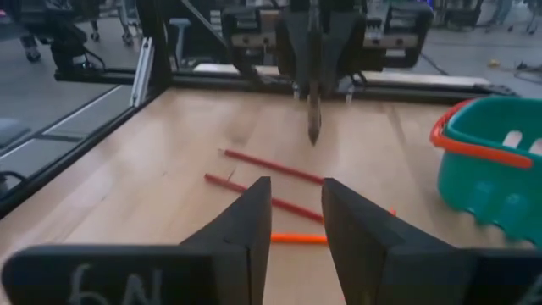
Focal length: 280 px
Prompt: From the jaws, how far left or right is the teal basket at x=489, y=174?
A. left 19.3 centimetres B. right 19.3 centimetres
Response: B

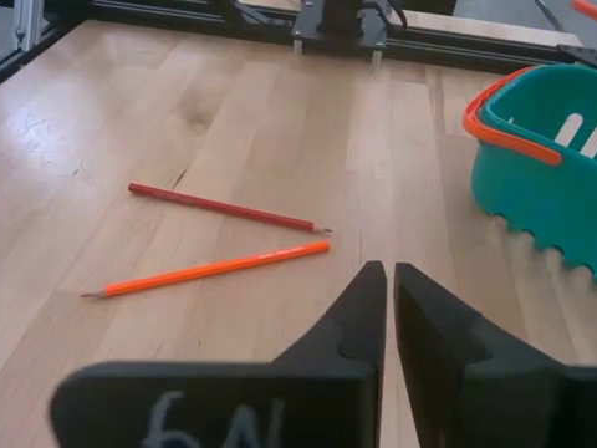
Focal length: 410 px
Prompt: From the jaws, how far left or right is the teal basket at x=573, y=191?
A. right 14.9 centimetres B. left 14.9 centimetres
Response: A

